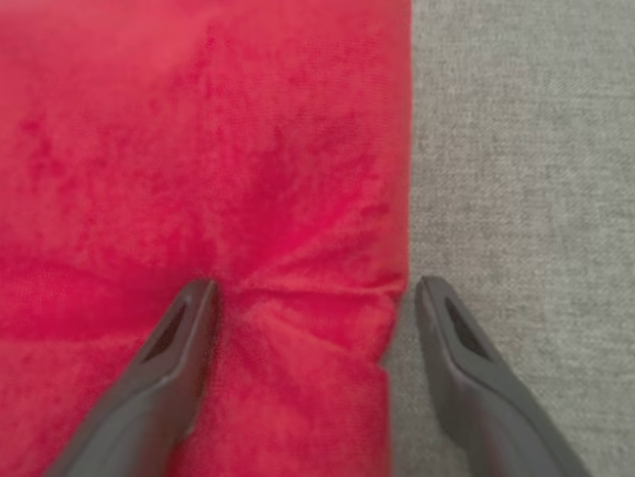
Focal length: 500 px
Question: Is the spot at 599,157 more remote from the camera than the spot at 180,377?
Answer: yes

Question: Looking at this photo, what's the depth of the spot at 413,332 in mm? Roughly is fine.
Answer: approximately 100 mm

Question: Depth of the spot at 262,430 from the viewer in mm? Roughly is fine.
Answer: approximately 89 mm

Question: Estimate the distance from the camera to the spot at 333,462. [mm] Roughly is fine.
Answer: approximately 84 mm

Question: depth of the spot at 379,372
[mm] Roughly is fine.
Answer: approximately 94 mm

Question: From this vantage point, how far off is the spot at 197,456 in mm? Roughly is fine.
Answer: approximately 88 mm

